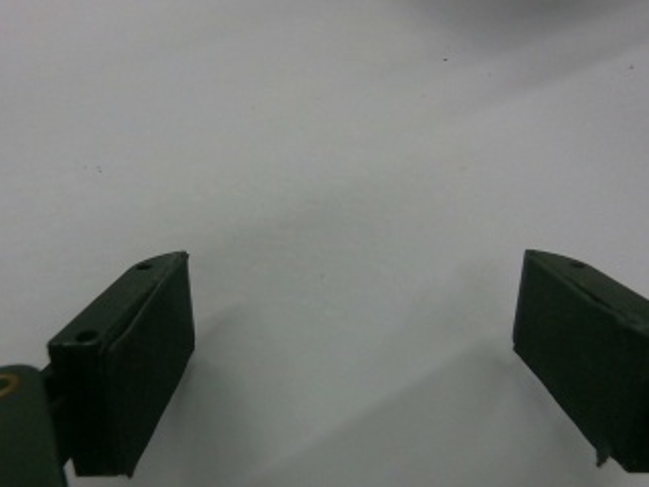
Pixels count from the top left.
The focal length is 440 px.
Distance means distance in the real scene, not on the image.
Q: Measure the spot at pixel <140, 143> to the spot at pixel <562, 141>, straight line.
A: 14.5 cm
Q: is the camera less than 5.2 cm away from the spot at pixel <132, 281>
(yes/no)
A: no
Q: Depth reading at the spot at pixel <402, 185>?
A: 13.8 cm
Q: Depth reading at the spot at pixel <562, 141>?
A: 15.4 cm
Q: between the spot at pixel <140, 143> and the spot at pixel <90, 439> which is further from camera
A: the spot at pixel <140, 143>
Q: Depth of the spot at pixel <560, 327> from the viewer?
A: 8.1 cm
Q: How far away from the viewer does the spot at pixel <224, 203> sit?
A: 13.2 cm
